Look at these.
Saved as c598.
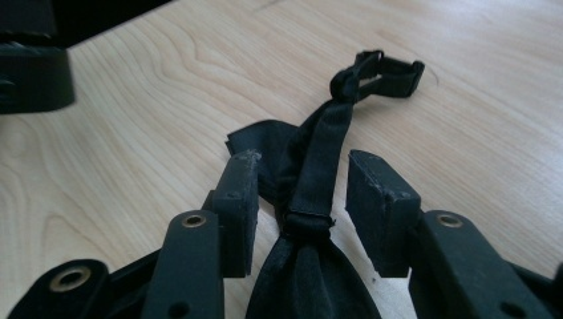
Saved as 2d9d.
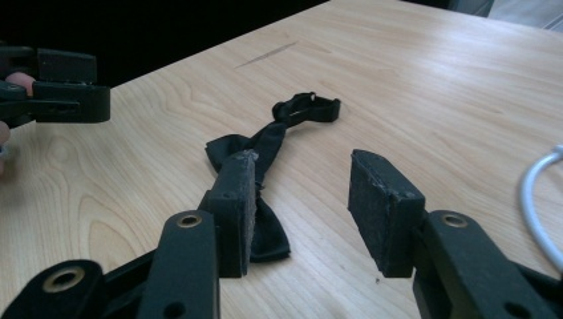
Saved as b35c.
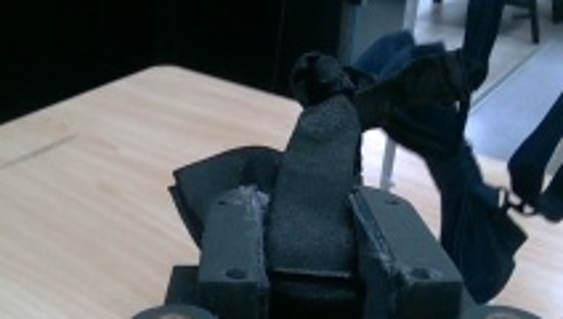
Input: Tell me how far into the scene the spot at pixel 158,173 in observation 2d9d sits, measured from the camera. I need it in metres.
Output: Its depth is about 0.214m.
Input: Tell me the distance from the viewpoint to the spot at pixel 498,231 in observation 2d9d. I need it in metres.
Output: 0.157m, roughly.
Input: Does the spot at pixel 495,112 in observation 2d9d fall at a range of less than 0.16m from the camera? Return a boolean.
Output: False
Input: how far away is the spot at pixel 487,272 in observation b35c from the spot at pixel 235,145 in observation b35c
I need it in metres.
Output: Looks like 0.329m.
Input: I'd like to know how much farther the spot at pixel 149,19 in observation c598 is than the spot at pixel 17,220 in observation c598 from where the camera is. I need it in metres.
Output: Just about 0.103m.
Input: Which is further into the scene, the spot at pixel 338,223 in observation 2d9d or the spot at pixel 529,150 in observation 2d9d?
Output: the spot at pixel 529,150 in observation 2d9d
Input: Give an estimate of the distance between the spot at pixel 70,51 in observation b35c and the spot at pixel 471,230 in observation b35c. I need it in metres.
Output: Around 1.373m, point to point.
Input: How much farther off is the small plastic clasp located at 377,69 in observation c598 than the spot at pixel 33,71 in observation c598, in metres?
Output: 0.052m farther.
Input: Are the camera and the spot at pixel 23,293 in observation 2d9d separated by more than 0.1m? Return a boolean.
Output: False
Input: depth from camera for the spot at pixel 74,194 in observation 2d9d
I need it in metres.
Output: 0.206m or so.
